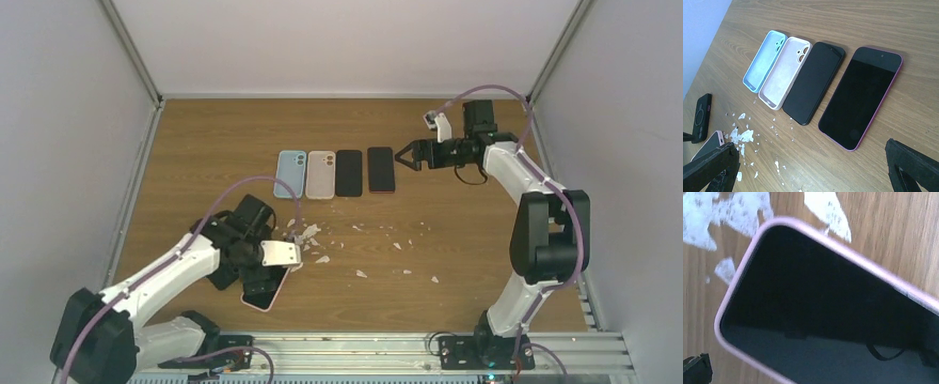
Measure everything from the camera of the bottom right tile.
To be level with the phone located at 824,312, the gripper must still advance 48 mm.
